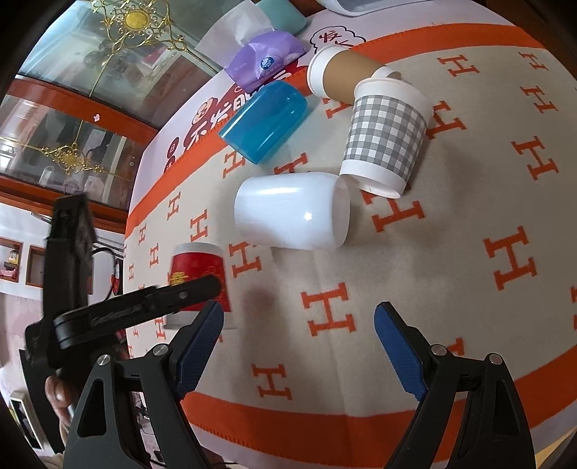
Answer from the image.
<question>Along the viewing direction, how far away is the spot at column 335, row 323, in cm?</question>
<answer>19.3</answer>
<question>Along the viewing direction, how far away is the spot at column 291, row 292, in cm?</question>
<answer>22.1</answer>
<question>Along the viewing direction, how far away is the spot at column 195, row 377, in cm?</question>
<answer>7.5</answer>
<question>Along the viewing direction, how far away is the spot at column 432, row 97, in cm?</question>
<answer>17.0</answer>
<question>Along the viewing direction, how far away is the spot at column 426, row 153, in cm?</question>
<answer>17.1</answer>
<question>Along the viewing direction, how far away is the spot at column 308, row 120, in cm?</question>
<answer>24.8</answer>
